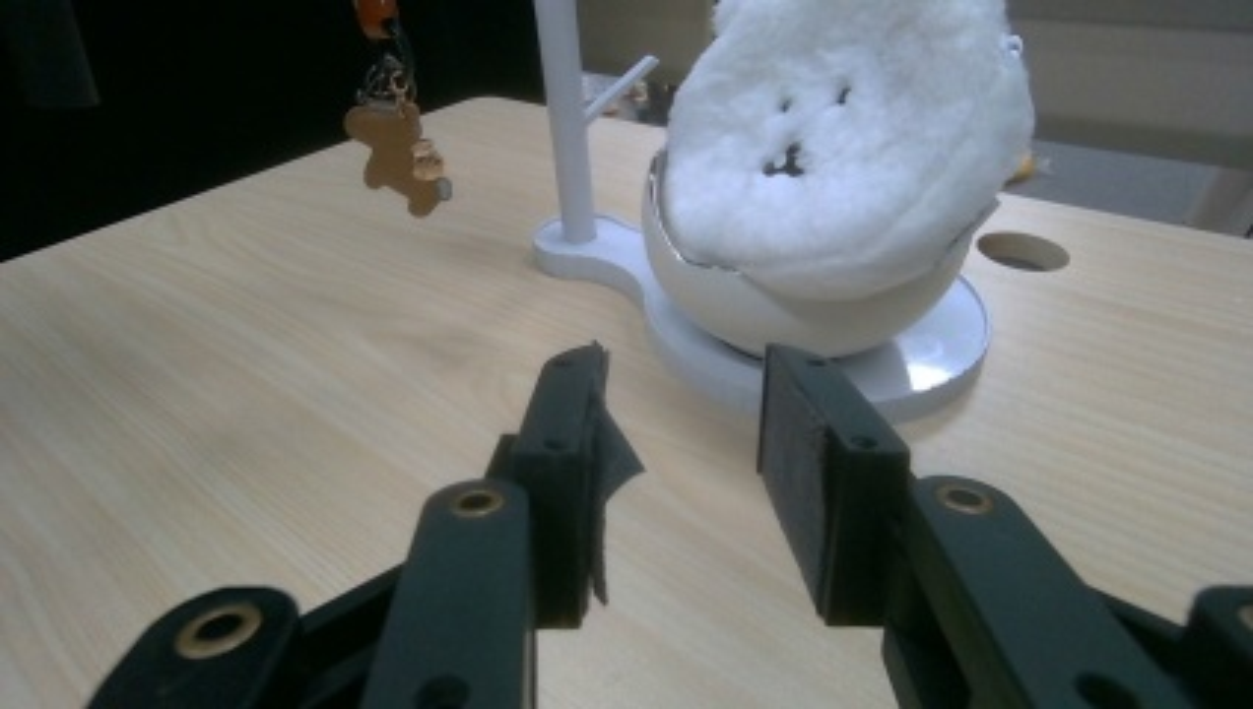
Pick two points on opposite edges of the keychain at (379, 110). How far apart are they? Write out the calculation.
Physical size ≈ 3.3 cm
Endpoints: (344, 122), (412, 101)
Size in the image = sqrt((412 - 344)^2 + (122 - 101)^2) = 71 px
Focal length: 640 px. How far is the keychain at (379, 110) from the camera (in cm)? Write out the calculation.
Distance = focal length * physical size / size in the image = 640 * 3.3 / 71 = 29.7 cm
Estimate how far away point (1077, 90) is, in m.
1.363
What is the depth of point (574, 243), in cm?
38.3
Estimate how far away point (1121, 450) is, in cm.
25.1
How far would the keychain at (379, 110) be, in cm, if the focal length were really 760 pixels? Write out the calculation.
Distance = focal length * physical size / size in the image = 760 * 3.3 / 71 = 35.3 cm
